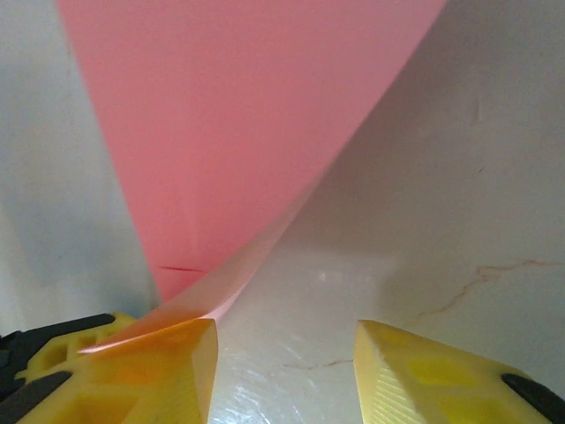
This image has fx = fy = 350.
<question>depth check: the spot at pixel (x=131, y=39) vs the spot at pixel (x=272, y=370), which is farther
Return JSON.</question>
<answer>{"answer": "spot at pixel (x=272, y=370)"}</answer>
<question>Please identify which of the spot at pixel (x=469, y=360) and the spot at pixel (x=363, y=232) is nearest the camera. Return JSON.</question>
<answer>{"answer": "spot at pixel (x=469, y=360)"}</answer>
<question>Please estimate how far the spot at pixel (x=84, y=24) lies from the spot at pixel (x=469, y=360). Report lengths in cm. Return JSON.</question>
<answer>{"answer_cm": 15.8}</answer>
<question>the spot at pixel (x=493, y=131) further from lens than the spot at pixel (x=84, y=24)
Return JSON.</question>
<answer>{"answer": false}</answer>
